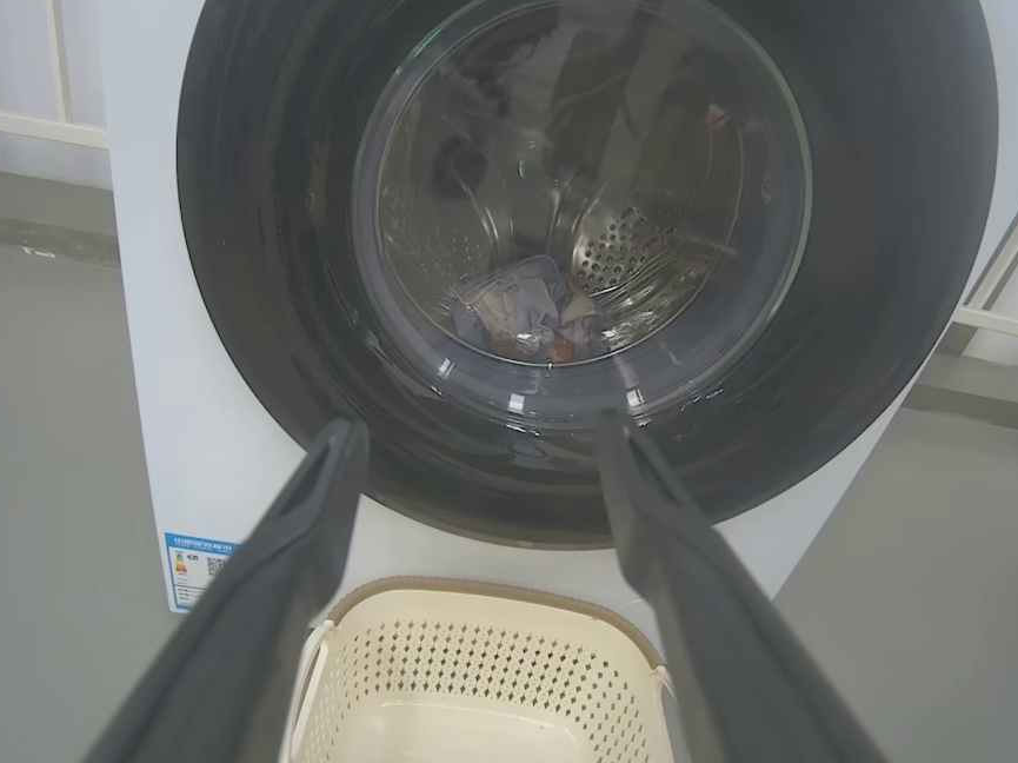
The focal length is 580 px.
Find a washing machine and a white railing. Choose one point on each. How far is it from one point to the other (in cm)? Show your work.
Washing machine: at (552, 164), depth ≈ 37.1 cm
White railing: at (60, 125), depth ≈ 95.4 cm
Gap across the image ≈ 81.2 cm
Depth gap = 95.4 − 37.1 = 58.3 cm
Straight-line distance = √(gap across the image² + depth gap²) = √(81.2² + 58.3²) = 100.0 cm
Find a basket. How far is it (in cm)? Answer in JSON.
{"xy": [458, 670], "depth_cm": 51.8}
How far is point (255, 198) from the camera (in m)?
0.33
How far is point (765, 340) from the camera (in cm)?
38.2
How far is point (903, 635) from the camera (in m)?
0.70
